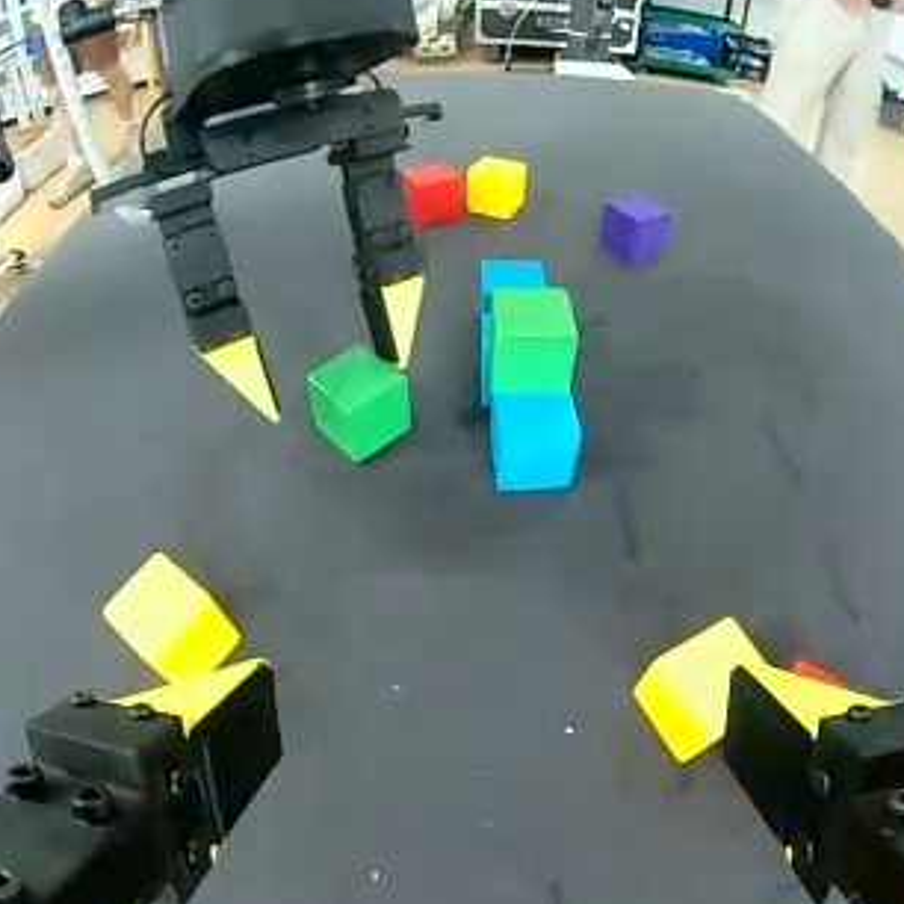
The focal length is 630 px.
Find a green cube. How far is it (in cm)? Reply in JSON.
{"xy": [358, 391], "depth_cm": 23.5}
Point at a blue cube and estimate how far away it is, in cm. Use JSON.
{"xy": [536, 426], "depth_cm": 22.7}
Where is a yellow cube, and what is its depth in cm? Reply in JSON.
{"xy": [161, 613], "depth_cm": 16.7}
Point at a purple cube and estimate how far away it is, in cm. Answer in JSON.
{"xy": [639, 220], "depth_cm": 34.3}
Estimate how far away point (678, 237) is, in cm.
39.1
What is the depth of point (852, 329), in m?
0.338
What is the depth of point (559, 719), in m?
0.186
